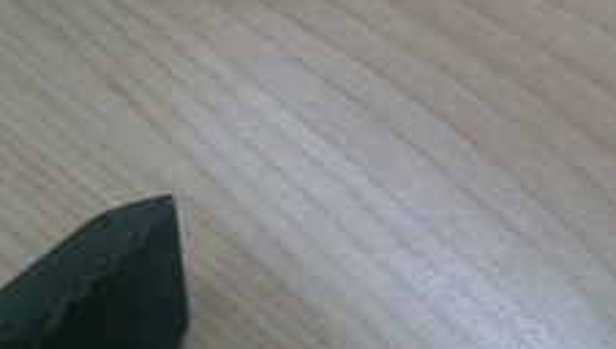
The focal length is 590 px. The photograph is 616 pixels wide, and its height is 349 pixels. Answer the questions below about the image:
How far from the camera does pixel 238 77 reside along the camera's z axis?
12.6cm

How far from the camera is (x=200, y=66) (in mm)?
129

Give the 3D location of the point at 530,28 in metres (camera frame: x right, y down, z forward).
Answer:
(0.048, -0.031, 0.122)

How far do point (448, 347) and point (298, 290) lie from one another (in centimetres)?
2.7

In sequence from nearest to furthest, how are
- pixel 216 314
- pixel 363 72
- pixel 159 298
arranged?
pixel 159 298 < pixel 216 314 < pixel 363 72

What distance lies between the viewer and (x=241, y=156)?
116 millimetres

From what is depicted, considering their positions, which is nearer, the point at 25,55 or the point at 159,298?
the point at 159,298

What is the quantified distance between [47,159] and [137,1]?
0.042 m

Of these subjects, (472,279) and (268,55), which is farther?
(268,55)

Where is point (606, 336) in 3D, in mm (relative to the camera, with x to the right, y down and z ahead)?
(49, 27, 90)

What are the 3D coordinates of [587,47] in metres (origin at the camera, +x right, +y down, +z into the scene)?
(0.059, -0.027, 0.118)

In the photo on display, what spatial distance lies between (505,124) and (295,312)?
0.176 feet

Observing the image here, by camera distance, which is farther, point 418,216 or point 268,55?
point 268,55

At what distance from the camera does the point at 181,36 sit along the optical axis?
0.133 meters

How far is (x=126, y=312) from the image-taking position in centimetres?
7.2

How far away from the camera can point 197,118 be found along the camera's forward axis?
0.122m

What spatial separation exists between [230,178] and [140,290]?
0.140 ft

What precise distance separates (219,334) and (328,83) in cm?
5.3

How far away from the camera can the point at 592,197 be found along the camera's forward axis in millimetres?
102

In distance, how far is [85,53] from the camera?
5.29 inches

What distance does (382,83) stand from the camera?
0.395 ft

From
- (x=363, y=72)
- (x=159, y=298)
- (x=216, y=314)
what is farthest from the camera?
(x=363, y=72)
